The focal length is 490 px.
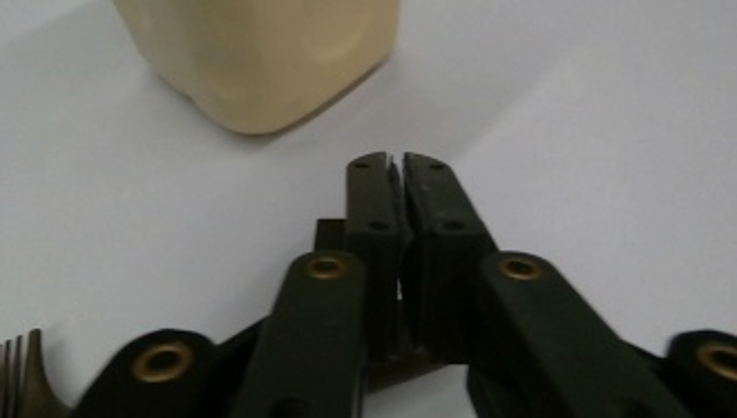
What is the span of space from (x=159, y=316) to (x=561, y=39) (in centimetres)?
18.4

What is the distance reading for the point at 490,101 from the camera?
0.18 meters

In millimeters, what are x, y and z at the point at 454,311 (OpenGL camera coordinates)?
(14, -17, -80)

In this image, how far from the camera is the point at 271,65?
0.14m

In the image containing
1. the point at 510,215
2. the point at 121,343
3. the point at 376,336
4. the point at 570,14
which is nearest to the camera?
the point at 376,336

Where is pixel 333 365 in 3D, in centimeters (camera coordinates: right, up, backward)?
(-0.4, -1.7, -5.4)

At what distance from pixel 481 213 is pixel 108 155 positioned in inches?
5.07

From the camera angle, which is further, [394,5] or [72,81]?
[72,81]

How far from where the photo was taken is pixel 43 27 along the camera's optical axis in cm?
20.6

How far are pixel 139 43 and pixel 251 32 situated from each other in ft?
0.22

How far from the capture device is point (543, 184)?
16.0 centimetres

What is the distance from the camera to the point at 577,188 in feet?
0.52

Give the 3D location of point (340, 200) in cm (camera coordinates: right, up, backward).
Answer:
(-0.9, 0.3, -15.7)

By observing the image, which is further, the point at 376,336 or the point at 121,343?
the point at 121,343

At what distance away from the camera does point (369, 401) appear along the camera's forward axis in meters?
0.12

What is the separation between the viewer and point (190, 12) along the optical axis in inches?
4.87

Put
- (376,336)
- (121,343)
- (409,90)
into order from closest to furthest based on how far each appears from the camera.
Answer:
(376,336) < (121,343) < (409,90)

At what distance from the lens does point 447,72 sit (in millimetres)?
189

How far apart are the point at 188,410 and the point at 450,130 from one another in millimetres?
139

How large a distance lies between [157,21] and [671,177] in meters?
0.17

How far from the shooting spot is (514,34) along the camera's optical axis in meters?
0.20

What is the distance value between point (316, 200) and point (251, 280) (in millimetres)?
33

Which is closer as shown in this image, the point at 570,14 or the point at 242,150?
the point at 242,150
